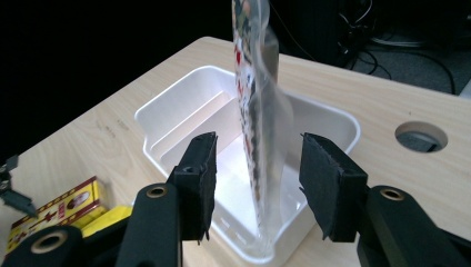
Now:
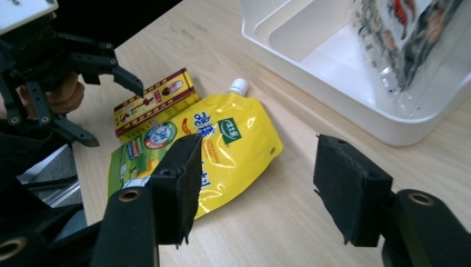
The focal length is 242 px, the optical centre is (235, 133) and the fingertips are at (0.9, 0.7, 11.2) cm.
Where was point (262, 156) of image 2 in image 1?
out of view
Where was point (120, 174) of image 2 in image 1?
out of view
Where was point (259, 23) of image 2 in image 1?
[154, 145]
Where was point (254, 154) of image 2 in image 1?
out of view
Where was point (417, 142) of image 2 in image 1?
[284, 264]
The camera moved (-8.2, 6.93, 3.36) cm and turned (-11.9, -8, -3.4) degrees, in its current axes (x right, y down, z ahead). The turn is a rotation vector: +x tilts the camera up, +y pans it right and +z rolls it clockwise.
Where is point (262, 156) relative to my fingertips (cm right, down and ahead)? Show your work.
In image 1: out of view, so can't triangulate
Depth ≈ 21.7 cm
Right of the camera = (x - centre x) × depth / focal length = (262 - 235) × 21.7 / 242 = 2.4 cm
Down from the camera = (y - centre y) × depth / focal length = (156 - 133) × 21.7 / 242 = 2.1 cm
From the fingertips = (right, down, depth) - fingertips = (2.4, 2.1, 21.7) - (0.9, 0.7, 11.2) = (1.5, 1.4, 10.5) cm
Is that point where the fingertips would close? no
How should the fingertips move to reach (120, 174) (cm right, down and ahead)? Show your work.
In image 1: out of view, so can't triangulate
Depth ≈ 27.7 cm
Right of the camera = (x - centre x) × depth / focal length = (120 - 235) × 27.7 / 242 = -13.2 cm
Down from the camera = (y - centre y) × depth / focal length = (174 - 133) × 27.7 / 242 = 4.7 cm
From the fingertips = (right, down, depth) - fingertips = (-13.2, 4.7, 27.7) - (0.9, 0.7, 11.2) = (-14.1, 4.0, 16.5) cm
Is that point where the fingertips would close? no
